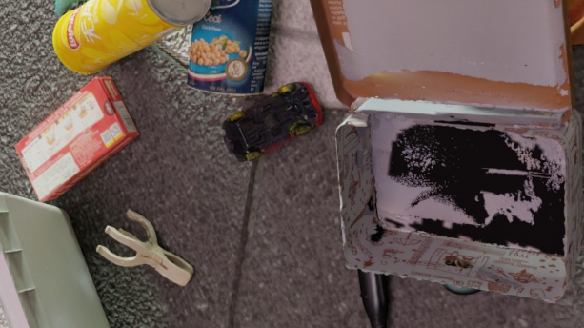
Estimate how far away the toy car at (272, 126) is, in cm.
83.1
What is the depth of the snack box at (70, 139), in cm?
97.1
